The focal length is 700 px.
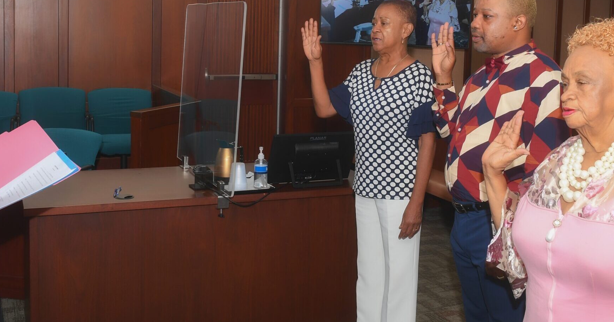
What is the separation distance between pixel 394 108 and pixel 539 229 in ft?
4.45

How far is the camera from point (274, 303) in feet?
12.2

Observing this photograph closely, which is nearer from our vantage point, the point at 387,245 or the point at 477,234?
the point at 477,234

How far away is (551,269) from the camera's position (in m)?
1.59

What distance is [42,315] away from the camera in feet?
10.6

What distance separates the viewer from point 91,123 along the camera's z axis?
703 cm

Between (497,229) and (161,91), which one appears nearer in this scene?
(497,229)

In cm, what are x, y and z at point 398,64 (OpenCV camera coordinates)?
(39, -41, 298)

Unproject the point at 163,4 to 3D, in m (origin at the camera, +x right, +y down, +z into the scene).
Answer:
(-1.56, -1.70, 7.65)

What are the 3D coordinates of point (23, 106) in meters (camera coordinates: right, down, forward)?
(-2.79, -0.54, 6.87)

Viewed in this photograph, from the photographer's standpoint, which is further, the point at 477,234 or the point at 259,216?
the point at 259,216

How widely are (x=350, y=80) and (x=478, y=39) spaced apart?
79 cm

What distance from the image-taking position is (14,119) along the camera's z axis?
682 centimetres

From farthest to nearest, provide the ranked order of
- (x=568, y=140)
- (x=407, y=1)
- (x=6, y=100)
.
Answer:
(x=6, y=100), (x=407, y=1), (x=568, y=140)

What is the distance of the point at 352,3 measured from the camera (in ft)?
26.6

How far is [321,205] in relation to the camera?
3.75 meters

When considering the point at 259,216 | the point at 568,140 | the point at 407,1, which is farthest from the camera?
the point at 259,216

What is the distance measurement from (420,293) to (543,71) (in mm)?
2552

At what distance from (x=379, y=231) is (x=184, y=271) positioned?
1045 mm

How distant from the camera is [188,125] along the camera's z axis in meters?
3.85

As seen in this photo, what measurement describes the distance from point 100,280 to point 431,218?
3.89 m

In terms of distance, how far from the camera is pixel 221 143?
3.46 m

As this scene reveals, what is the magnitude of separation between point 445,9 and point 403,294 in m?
6.21
